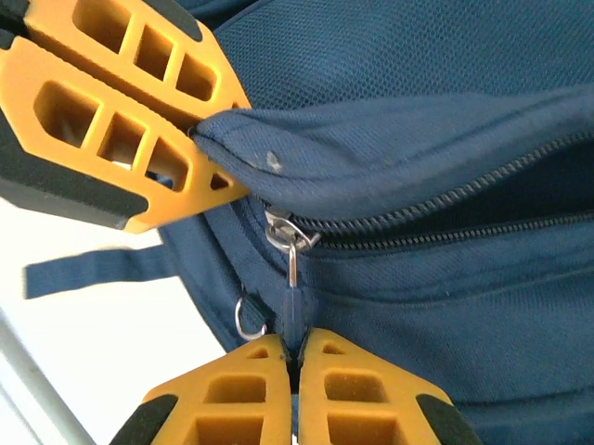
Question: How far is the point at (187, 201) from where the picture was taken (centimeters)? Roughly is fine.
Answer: 9cm.

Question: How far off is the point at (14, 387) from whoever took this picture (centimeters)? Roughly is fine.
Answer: 26cm.

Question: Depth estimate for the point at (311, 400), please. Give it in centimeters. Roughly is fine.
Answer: 6cm.

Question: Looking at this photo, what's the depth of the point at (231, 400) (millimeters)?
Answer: 73mm.

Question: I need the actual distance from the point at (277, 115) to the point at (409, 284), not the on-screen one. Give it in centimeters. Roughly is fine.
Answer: 6cm.

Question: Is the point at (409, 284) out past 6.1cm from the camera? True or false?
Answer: True.

